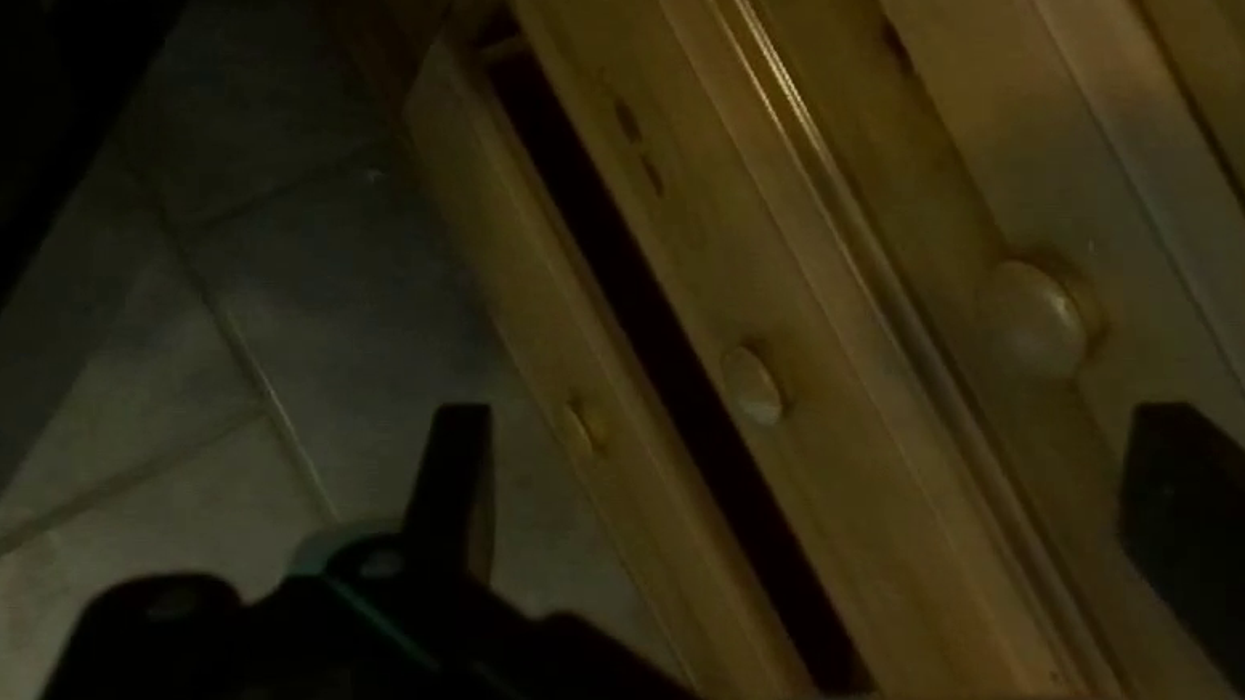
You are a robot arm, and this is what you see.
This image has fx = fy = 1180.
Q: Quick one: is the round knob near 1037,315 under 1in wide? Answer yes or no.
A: No.
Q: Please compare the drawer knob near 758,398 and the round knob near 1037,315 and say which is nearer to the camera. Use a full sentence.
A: In the depth comparison of the drawer knob near 758,398 and the round knob near 1037,315, the closer one is the round knob.
